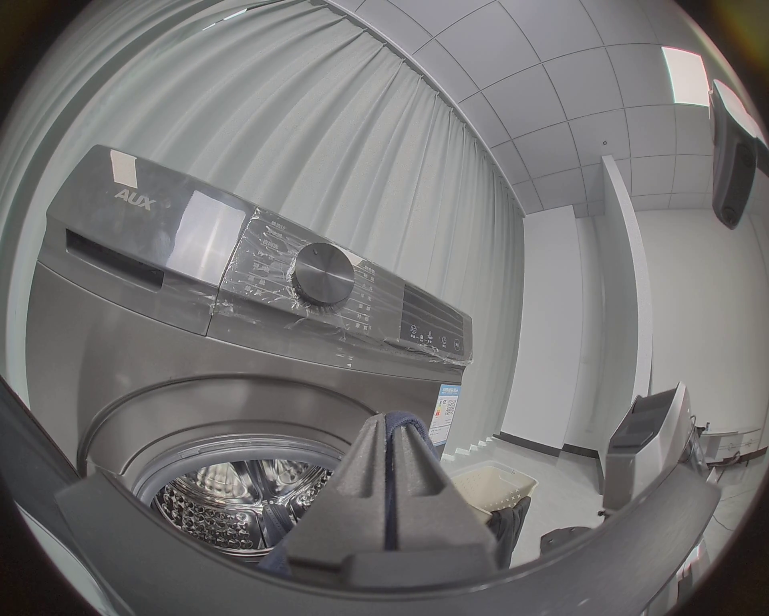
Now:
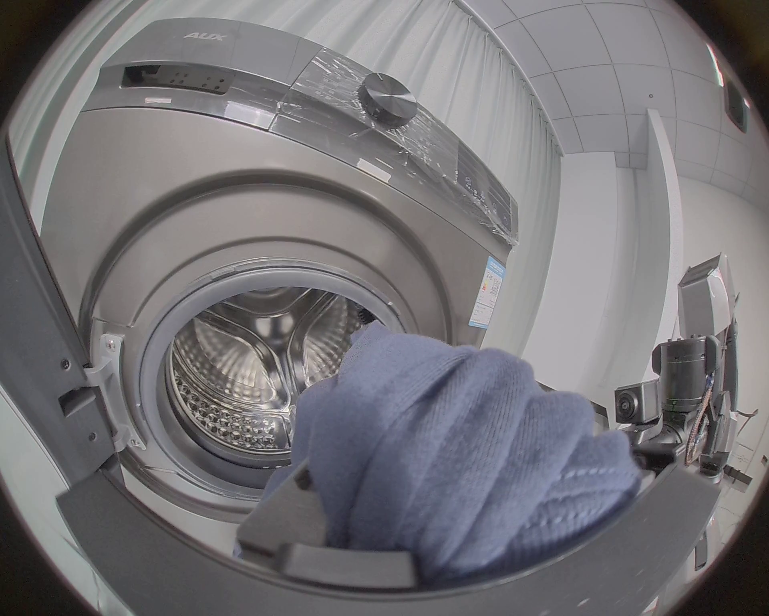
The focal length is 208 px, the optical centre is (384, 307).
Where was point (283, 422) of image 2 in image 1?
[256, 518]
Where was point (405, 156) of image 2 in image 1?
[342, 333]
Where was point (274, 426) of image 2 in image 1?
[248, 521]
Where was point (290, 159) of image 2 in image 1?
[230, 361]
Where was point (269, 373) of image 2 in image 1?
[241, 474]
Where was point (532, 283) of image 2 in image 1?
[506, 345]
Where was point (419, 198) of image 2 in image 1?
[360, 366]
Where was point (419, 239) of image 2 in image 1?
[362, 400]
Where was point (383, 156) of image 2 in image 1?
[320, 338]
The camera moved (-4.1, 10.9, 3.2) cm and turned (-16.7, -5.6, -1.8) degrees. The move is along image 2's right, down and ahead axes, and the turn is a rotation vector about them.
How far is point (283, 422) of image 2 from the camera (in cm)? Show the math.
Same point in image 1: (256, 518)
Lens distortion: too large to triangulate
Depth by eye ≈ 46.6 cm
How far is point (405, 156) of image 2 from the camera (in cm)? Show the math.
Same point in image 1: (342, 333)
Lens distortion: too large to triangulate
Depth by eye ≈ 17.0 cm
